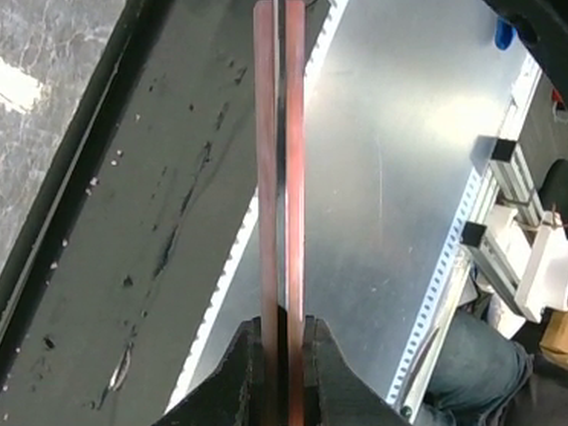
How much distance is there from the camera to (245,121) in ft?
1.191

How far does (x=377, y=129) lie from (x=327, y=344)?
0.394 meters

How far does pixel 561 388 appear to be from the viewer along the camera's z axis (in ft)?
3.700

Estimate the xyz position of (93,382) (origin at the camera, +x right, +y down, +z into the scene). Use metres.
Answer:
(-0.101, 0.090, 0.313)

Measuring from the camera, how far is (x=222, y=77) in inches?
13.43

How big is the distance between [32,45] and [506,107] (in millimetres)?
622

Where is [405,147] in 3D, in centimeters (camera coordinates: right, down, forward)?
(11.0, -5.9, 54.7)

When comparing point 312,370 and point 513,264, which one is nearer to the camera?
point 312,370

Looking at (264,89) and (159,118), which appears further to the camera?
(159,118)

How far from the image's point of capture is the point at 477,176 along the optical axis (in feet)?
2.342

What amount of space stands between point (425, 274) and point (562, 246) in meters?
0.381

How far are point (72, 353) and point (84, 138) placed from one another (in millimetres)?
108

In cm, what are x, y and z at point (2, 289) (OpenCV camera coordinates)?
(-12.5, 3.4, 26.5)

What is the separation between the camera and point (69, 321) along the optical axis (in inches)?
11.65

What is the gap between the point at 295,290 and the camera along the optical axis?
0.115m

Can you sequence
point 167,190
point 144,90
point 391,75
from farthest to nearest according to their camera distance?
point 391,75 > point 167,190 > point 144,90

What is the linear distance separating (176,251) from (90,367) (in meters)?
0.078

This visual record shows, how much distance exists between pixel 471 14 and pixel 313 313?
0.337 m

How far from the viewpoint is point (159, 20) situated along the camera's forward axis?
30.3 centimetres

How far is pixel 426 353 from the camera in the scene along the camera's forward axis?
715mm

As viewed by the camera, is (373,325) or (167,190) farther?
(373,325)

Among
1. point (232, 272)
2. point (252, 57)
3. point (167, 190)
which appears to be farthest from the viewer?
point (232, 272)

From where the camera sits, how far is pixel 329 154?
44.9cm
